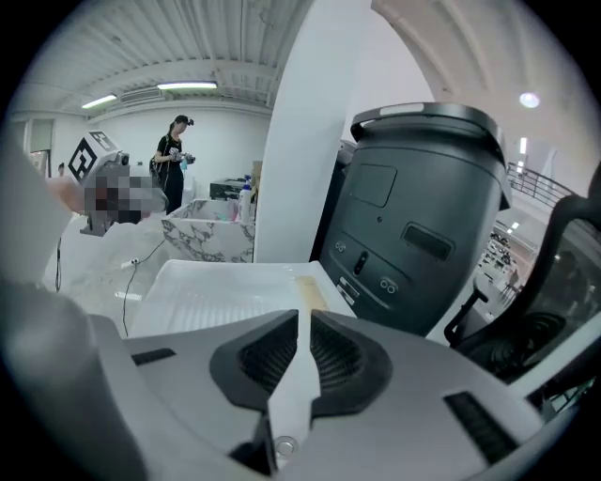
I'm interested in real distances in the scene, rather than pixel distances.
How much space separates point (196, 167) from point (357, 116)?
336.5 centimetres

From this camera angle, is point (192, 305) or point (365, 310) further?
point (365, 310)

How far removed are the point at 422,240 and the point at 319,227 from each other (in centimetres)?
42.6

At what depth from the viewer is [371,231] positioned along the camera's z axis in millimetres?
416

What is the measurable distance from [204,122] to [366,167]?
3.526 meters

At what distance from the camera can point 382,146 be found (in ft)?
1.177

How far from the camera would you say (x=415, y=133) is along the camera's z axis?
26.4 cm

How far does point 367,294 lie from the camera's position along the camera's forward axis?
42.0cm

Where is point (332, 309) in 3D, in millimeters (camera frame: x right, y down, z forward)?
(73, 170, 324)

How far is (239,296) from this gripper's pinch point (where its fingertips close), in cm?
28.2

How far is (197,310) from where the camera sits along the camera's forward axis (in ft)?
0.838

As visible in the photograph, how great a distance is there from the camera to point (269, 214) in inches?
19.44

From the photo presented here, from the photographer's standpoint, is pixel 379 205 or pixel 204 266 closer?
pixel 204 266

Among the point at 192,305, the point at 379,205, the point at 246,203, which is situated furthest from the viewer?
the point at 246,203

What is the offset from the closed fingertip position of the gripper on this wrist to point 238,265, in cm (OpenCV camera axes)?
(-18.0, 2.0, 28.3)

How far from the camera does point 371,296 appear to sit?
408 millimetres

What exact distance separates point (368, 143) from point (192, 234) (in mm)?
823

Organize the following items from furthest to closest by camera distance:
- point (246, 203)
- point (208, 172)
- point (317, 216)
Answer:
point (208, 172), point (246, 203), point (317, 216)

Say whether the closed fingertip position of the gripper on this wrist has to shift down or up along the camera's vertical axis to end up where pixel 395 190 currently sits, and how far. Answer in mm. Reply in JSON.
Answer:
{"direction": "up", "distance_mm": 192}

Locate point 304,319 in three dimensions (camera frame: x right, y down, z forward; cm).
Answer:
(0.4, 18.2, 30.0)

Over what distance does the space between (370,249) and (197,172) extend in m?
3.512

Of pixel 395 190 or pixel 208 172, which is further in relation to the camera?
pixel 208 172

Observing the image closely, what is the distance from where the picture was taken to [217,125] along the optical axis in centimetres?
217.5

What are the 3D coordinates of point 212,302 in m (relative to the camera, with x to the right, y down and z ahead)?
(-0.213, 0.148, 0.286)

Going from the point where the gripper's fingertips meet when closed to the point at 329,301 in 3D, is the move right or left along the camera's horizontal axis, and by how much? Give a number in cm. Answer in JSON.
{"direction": "right", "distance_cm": 7.4}

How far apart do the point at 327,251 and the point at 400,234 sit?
32.0 cm

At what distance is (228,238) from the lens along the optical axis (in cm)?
63.5
